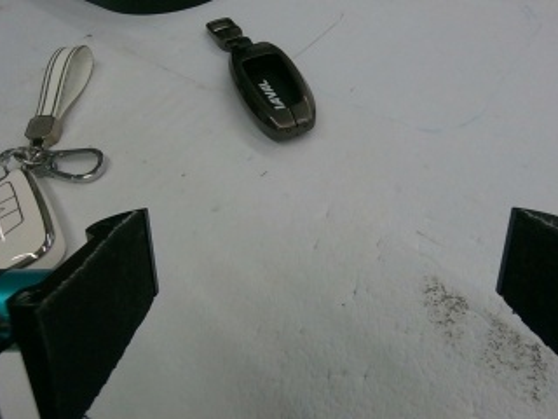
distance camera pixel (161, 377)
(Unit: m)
0.144
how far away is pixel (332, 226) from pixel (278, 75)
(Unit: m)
0.109
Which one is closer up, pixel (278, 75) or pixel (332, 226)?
pixel (332, 226)
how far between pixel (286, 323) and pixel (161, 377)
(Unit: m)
0.052
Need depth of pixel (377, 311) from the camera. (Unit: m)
0.151
